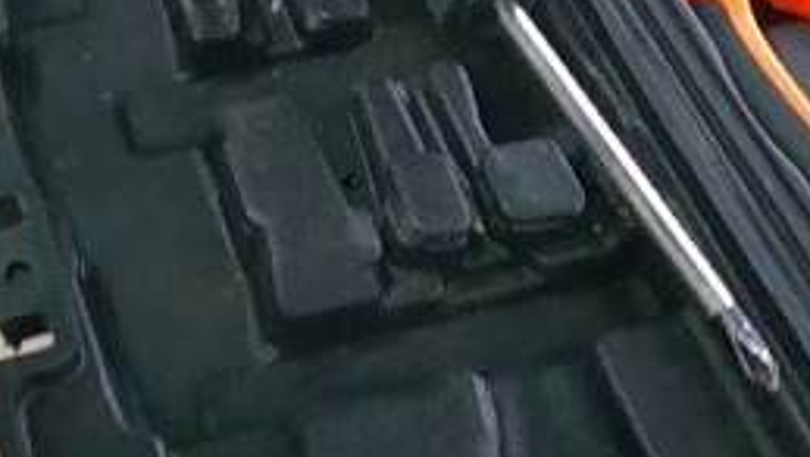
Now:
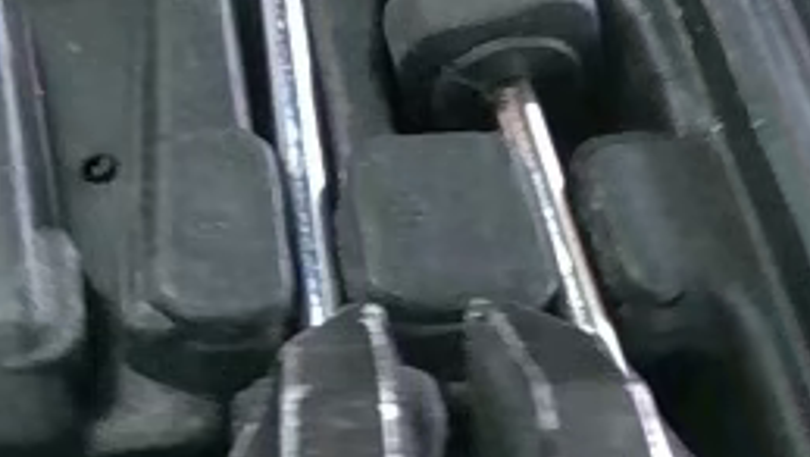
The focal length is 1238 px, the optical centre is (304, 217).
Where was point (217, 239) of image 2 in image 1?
[425, 203]
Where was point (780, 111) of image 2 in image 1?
[670, 112]
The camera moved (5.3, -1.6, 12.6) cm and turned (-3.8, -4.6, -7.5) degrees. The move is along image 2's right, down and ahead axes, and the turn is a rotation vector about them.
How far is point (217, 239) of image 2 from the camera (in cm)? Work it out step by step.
Match in image 1: (425, 203)
Lens distortion: small
Without the rotation = (425, 203) rotated by (3.8, 4.6, 7.5) degrees = (533, 143)
Shift in x = 533 - 217 = 316 px
Pixels from centre = 533 - 304 = 229 px
Depth = (focal length · move right - pixels from centre · move ahead) / shift = (1238 · 5.3 - 229 · 12.6) / 316 = (6561.4 - 2885.4) / 316 = 3676 / 316 = 11.6 cm
